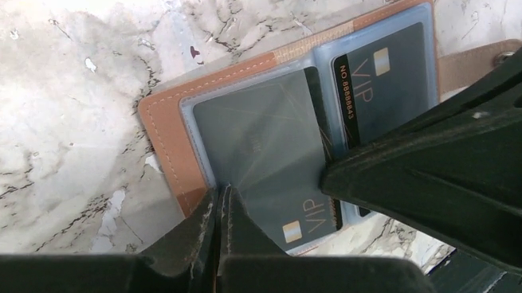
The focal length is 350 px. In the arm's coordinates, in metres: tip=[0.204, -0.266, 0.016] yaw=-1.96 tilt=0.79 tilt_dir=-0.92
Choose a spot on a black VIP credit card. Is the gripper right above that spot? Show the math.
Black VIP credit card: at (262, 136)
Where the gripper would land: (215, 190)
Offset right in the picture ≈ 0.019 m
Offset up in the picture ≈ 0.025 m
Picture right, in the arm's axes = (cos(yaw), sin(yaw)) = (cos(-1.96), sin(-1.96)) = (-0.379, -0.925)
Picture up, in the arm's axes = (-sin(yaw), cos(yaw)) = (0.925, -0.379)
Move = offset right · picture right + offset up · picture up = 0.019 · (-0.379, -0.925) + 0.025 · (0.925, -0.379) = (0.016, -0.027) m
New position = tip + move = (0.204, -0.266) + (0.016, -0.027) = (0.220, -0.293) m
Distance to move = √(0.016² + (-0.027)²) = 0.031 m
Lined up (within 0.02 m)? 0.031 ≥ 0.02, so no
